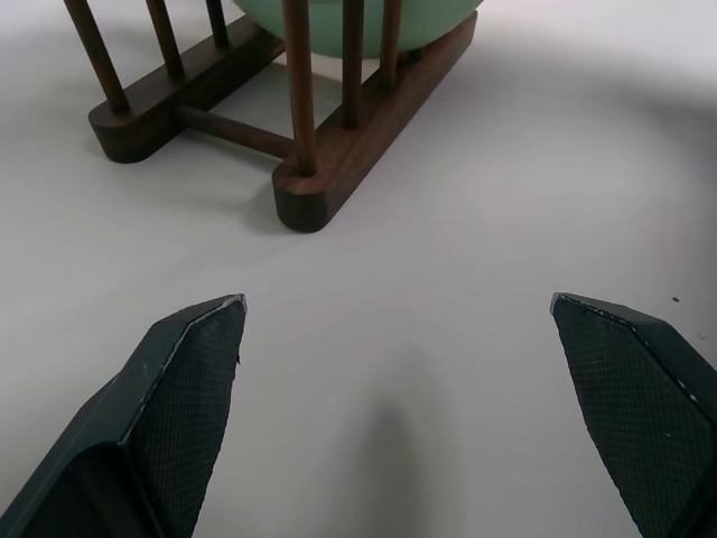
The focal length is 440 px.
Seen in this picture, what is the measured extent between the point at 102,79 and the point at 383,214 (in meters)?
0.129

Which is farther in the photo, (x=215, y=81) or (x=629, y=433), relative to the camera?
(x=215, y=81)

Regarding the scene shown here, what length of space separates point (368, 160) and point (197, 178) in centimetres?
7.2

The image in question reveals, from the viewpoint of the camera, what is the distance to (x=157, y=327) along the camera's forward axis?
7.4 centimetres

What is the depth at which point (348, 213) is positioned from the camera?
17.4 centimetres

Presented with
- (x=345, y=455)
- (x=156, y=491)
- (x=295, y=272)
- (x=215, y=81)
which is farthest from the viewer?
(x=215, y=81)

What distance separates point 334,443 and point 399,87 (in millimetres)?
163

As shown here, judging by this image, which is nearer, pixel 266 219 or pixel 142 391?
pixel 142 391

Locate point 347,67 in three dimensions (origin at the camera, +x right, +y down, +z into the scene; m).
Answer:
(-0.004, -0.078, 0.168)

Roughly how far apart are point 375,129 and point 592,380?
138 mm

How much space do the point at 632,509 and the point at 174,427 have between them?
7.6cm

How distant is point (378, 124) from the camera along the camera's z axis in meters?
0.191

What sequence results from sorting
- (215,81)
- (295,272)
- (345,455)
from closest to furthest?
(345,455) → (295,272) → (215,81)

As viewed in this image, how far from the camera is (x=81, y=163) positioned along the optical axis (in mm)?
186

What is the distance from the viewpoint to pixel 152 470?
6.0cm

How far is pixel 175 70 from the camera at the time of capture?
20.6cm

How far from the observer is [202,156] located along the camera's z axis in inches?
7.62

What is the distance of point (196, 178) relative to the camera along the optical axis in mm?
184

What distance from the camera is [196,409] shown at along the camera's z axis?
7.3cm

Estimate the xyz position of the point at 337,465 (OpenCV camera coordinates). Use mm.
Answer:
(-5, 51, 115)

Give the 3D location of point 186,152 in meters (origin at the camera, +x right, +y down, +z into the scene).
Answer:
(-0.076, -0.053, 0.195)

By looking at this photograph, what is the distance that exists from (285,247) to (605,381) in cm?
11.2

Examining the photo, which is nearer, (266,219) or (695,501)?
(695,501)
